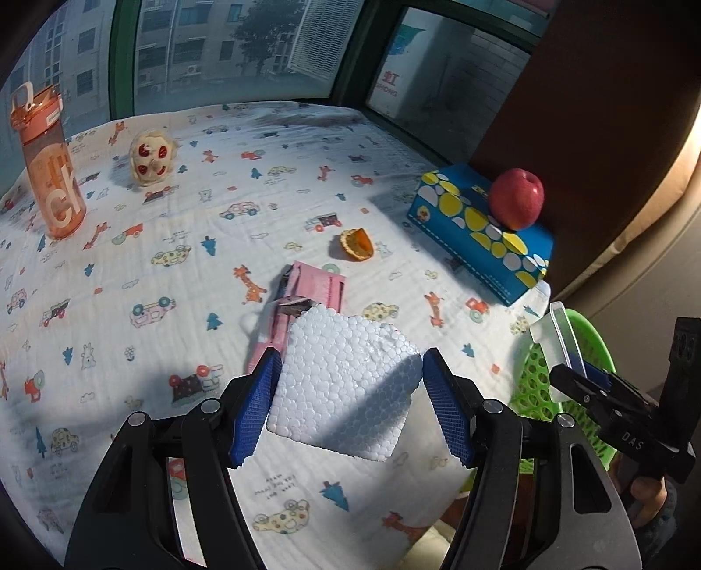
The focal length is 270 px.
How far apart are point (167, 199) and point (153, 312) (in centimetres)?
18.3

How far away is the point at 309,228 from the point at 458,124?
1.023 m

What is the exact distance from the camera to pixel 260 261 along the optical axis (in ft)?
0.957

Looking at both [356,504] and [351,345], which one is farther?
[356,504]

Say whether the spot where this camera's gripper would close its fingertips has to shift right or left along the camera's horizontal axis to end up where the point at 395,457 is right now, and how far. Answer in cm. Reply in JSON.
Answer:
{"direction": "right", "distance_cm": 3.8}

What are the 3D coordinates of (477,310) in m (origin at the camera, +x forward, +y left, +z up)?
(0.335, -0.167, -0.036)

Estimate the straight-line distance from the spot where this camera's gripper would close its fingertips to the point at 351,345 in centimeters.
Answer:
1.9

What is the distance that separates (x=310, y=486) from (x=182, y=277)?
237 mm

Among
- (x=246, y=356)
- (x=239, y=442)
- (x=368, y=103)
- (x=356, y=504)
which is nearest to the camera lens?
(x=239, y=442)

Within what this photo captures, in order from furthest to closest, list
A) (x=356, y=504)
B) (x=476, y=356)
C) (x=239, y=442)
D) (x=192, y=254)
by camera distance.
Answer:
(x=476, y=356)
(x=192, y=254)
(x=356, y=504)
(x=239, y=442)

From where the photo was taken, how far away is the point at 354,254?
1.070 feet

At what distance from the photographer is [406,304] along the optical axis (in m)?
0.314

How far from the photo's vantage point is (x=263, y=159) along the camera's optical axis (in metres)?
0.415

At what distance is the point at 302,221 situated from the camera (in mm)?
347

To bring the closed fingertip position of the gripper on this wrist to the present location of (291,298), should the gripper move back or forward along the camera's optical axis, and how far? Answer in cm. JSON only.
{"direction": "forward", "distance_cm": 10.5}

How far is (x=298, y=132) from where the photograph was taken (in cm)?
51.2

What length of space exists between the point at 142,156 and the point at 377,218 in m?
0.368

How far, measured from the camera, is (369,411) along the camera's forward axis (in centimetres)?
10.2

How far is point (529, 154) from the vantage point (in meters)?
0.357

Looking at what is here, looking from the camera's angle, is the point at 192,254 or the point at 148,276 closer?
the point at 148,276

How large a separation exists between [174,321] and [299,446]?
16.4 cm

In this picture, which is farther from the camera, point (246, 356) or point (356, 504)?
point (246, 356)

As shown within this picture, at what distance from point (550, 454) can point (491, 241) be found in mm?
321

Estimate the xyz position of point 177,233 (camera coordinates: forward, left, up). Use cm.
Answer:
(27.6, 21.4, 6.0)

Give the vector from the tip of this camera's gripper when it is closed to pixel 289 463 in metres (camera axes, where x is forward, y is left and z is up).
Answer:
(0.049, 0.051, -0.110)

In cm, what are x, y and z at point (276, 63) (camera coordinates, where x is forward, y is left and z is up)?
(48.2, 18.9, 54.3)

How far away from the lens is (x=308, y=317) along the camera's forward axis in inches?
4.63
